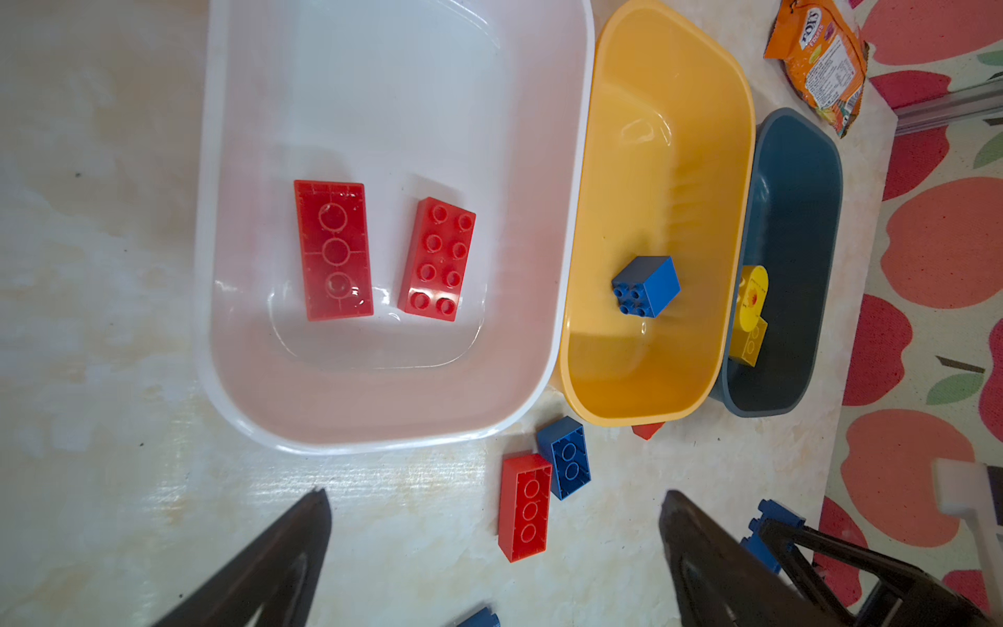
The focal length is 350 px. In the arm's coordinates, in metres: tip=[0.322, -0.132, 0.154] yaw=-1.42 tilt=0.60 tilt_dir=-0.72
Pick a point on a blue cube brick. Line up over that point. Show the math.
Blue cube brick: pixel (645, 283)
Going straight down, the gripper lands at: (388, 378)
Error right in the picture: about 0.192 m
Error up in the picture: about 0.051 m
Picture right, in the arm's axes = (cos(yaw), sin(yaw)) = (cos(-1.42), sin(-1.42)) = (0.150, -0.989)
Picture up, in the arm's axes = (-sin(yaw), cos(yaw)) = (0.989, 0.150)
Move = error right * picture right + error up * picture up = 0.192 * (0.150, -0.989) + 0.051 * (0.989, 0.150) = (0.079, -0.182) m
New position = tip + move = (0.322, -0.132) + (0.079, -0.182) = (0.401, -0.314) m
Length of the move = sqrt(0.079^2 + (-0.182)^2) = 0.198 m
Lined up before moving (within 0.02 m)? 0.198 >= 0.02, so no
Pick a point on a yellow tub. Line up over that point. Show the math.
Yellow tub: pixel (670, 140)
Going straight down, the gripper lands at: (388, 378)
Error right in the picture: about 0.246 m
Error up in the picture: about 0.167 m
Picture right, in the arm's axes = (cos(yaw), sin(yaw)) = (cos(-1.42), sin(-1.42)) = (0.150, -0.989)
Picture up, in the arm's axes = (-sin(yaw), cos(yaw)) = (0.989, 0.150)
Move = error right * picture right + error up * picture up = 0.246 * (0.150, -0.989) + 0.167 * (0.989, 0.150) = (0.202, -0.218) m
New position = tip + move = (0.322, -0.132) + (0.202, -0.218) = (0.524, -0.350) m
Length of the move = sqrt(0.202^2 + (-0.218)^2) = 0.297 m
Lined up before moving (within 0.02 m)? 0.297 >= 0.02, so no
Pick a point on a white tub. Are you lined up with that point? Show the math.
White tub: pixel (416, 99)
Going straight down, the gripper lands at: (388, 378)
Error right in the picture: about 0.021 m
Error up in the picture: about 0.156 m
Picture right, in the arm's axes = (cos(yaw), sin(yaw)) = (cos(-1.42), sin(-1.42)) = (0.150, -0.989)
Picture up, in the arm's axes = (-sin(yaw), cos(yaw)) = (0.989, 0.150)
Move = error right * picture right + error up * picture up = 0.021 * (0.150, -0.989) + 0.156 * (0.989, 0.150) = (0.157, 0.003) m
New position = tip + move = (0.322, -0.132) + (0.157, 0.003) = (0.479, -0.129) m
Length of the move = sqrt(0.157^2 + 0.003^2) = 0.157 m
Lined up (within 0.02 m)? 0.157 >= 0.02, so no
